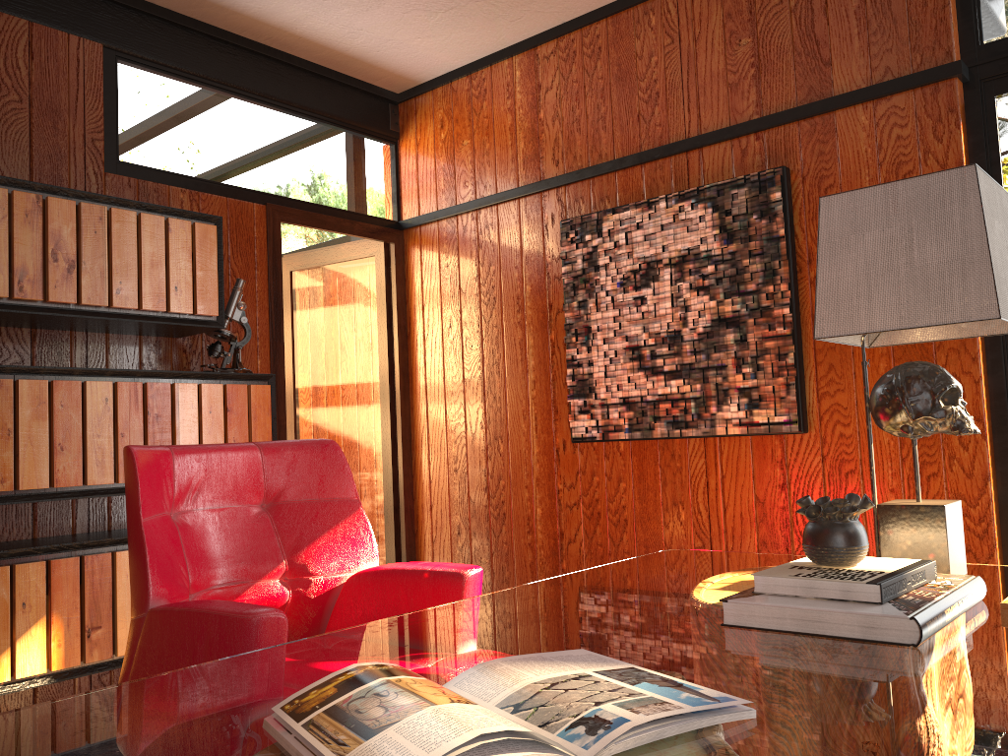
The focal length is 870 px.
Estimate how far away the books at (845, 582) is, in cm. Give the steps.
Edge pixels: (755, 572), (927, 583)
Physical span ~ 27.2 cm
Apparent span = sqrt((927 - 755)**2 + (583 - 572)**2) = 172 px
Depth = focal length * physical span / apparent span = 870 * 27.2 / 172 = 137.6 cm
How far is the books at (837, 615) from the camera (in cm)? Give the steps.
Edge pixels: (723, 620), (984, 598)
Physical span ~ 40.9 cm
Apparent span = sqrt((984 - 723)**2 + (620 - 598)**2) = 262 px
Depth = focal length * physical span / apparent span = 870 * 40.9 / 262 = 135.8 cm
